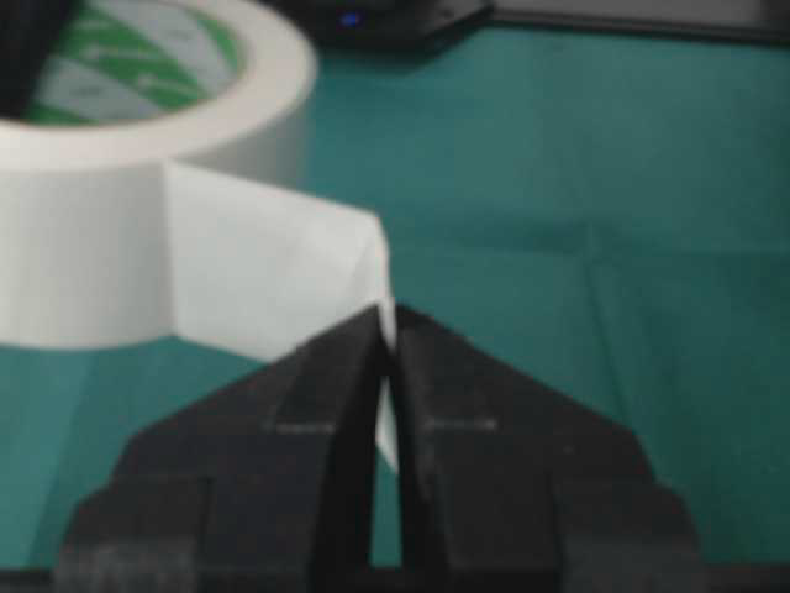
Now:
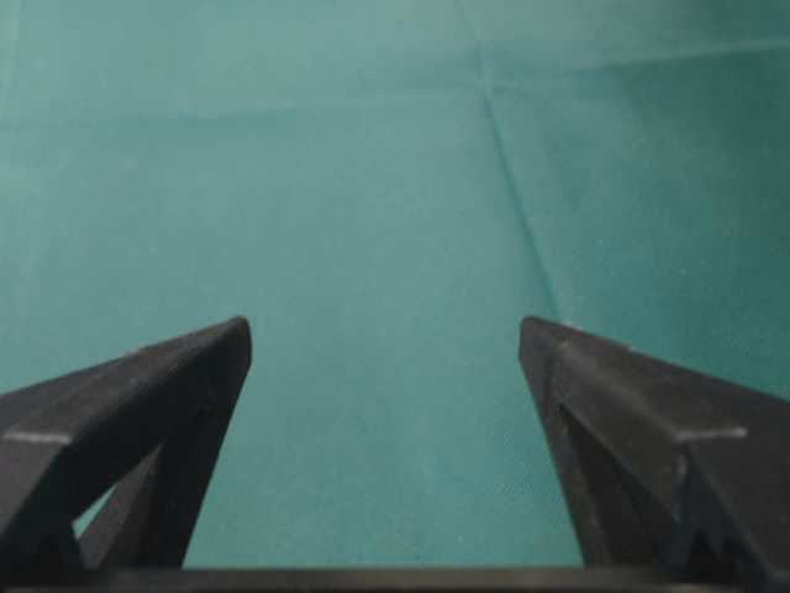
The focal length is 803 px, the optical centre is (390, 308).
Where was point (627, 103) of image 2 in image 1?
[692, 274]
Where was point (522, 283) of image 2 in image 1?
hidden
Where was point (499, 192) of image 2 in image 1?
[566, 348]
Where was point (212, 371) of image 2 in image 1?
on the gripper
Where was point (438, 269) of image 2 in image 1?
hidden
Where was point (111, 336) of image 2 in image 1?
hidden
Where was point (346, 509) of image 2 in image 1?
out of view
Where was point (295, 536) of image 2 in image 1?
out of view
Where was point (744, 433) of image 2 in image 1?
on the gripper
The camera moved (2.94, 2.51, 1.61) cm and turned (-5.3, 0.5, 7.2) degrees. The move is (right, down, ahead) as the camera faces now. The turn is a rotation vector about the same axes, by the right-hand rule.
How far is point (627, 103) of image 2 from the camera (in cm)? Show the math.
Same point in image 1: (692, 274)
Lens distortion: small
Without the rotation = (692, 274) rotated by (5.3, -0.5, -7.2) degrees = (676, 162)
Disparity in y = 162 - 103 = 59 px
Pixels from centre = 162 - 308 = -146 px
Depth = (focal length * move down - pixels from centre * move ahead) / disparity = (803 * 2.51 - (-146) * 1.61) / 59 = (2015.53 - (-235.06)) / 59 = 2250.59 / 59 = 38.1 cm
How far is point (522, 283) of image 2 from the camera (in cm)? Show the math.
Same point in image 1: hidden, so can't triangulate
Depth ≈ 31.9 cm
